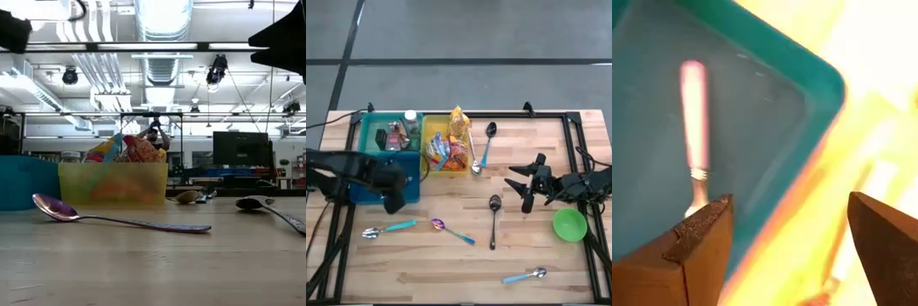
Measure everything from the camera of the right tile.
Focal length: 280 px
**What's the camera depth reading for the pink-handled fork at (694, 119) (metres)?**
0.223

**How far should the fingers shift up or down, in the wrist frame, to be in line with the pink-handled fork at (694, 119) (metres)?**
up by 0.007

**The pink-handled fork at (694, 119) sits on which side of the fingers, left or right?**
left

